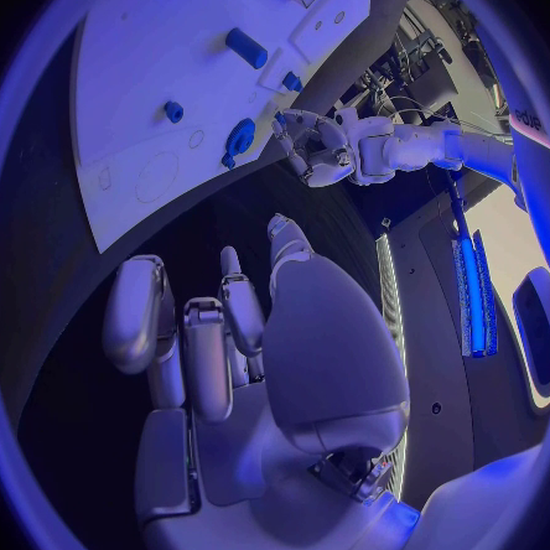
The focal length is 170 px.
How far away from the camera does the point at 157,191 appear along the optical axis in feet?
0.600

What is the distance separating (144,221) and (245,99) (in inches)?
8.54

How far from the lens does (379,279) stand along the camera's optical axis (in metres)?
2.664

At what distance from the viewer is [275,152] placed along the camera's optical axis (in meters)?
0.540

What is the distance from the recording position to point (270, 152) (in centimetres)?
50.0

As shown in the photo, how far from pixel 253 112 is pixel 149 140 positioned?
0.591ft

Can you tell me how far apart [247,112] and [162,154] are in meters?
0.145

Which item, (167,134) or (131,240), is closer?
(167,134)

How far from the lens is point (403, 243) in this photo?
8.555 ft

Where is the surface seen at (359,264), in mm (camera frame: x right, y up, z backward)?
(1089, 115, -1979)

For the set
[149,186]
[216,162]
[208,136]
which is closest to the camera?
[149,186]

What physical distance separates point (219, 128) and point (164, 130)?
97mm

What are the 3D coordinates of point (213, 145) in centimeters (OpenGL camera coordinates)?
(-9.4, 16.1, -22.0)

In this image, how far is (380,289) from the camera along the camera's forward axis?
8.416 feet

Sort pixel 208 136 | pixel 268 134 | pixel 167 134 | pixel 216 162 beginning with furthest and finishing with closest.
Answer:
pixel 268 134, pixel 216 162, pixel 208 136, pixel 167 134

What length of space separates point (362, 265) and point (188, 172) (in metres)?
2.243

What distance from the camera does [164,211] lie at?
252mm

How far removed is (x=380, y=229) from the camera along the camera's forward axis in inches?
119.03

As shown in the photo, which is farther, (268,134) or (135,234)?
(268,134)

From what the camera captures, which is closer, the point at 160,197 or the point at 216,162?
the point at 160,197

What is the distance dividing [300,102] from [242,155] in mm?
194

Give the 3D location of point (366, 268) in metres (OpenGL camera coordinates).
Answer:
(1.297, 0.086, -2.170)

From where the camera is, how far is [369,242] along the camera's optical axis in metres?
2.736
